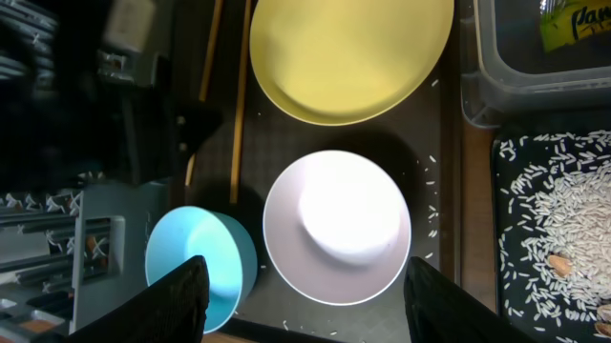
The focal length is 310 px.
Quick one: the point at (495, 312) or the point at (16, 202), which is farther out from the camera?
point at (16, 202)

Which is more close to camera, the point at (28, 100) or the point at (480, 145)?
point at (28, 100)

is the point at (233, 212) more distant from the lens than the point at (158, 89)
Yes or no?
Yes.

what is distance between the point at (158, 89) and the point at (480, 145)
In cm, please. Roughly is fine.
24

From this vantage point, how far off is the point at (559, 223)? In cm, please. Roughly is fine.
22

